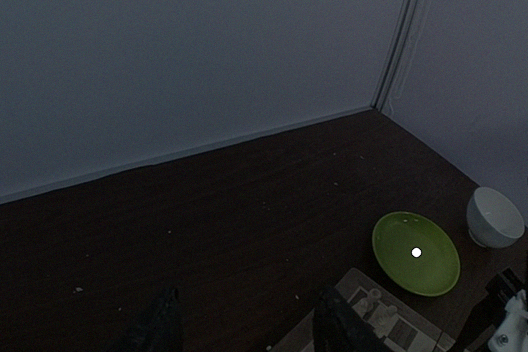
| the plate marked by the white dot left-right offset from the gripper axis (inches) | right: 9.7 |
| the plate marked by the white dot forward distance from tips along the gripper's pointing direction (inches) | 8.7 |
